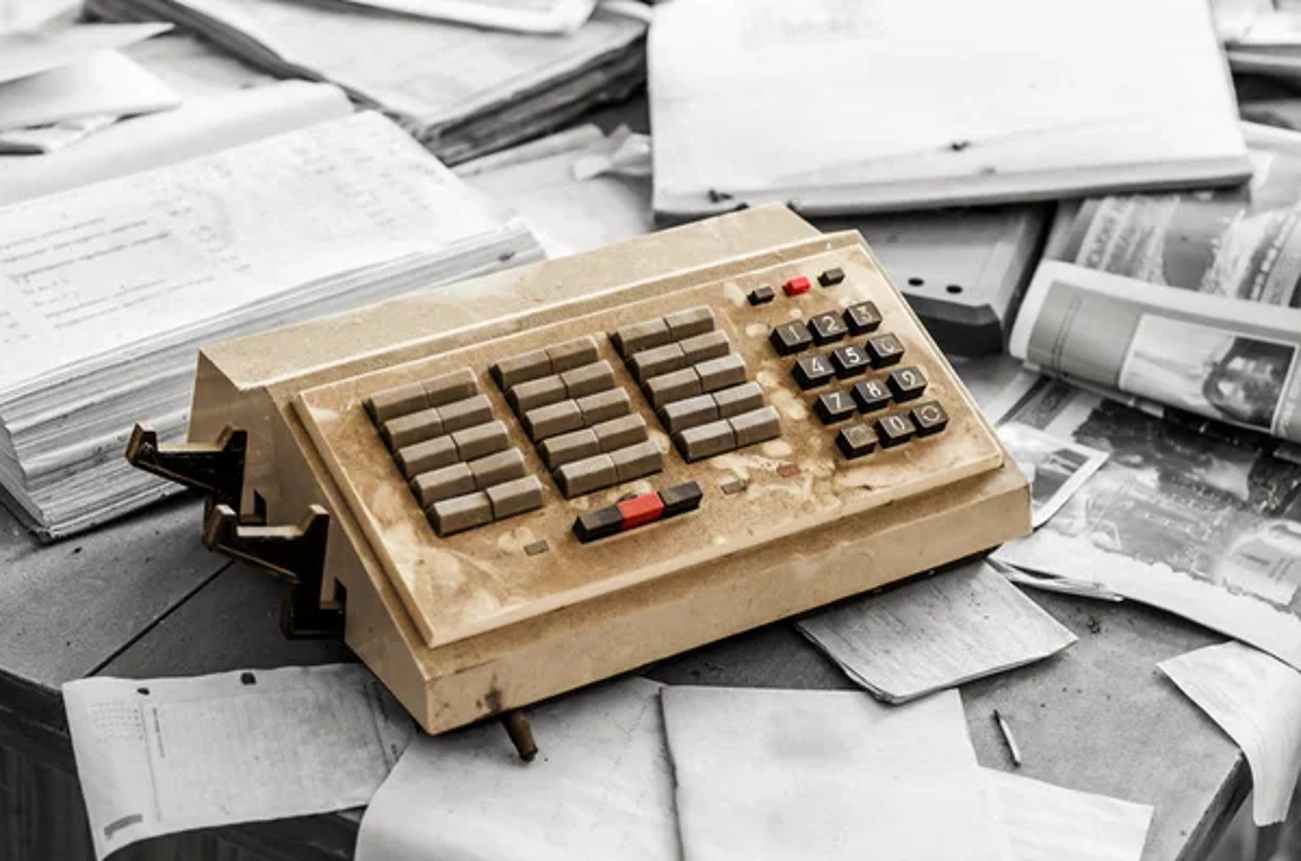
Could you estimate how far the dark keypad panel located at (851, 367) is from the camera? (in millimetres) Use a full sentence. Looking through the camera, the dark keypad panel located at (851, 367) is about 999 mm away.
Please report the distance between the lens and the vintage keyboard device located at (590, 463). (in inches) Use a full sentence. The camera sees the vintage keyboard device located at (590, 463) at a depth of 37.3 in.
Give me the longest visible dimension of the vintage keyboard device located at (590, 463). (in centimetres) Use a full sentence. Judging from the image, the vintage keyboard device located at (590, 463) is about 33.4 cm long.
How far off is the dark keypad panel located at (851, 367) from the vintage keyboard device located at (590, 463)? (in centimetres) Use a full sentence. The Euclidean distance from the vintage keyboard device located at (590, 463) to the dark keypad panel located at (851, 367) measures 12.3 cm.
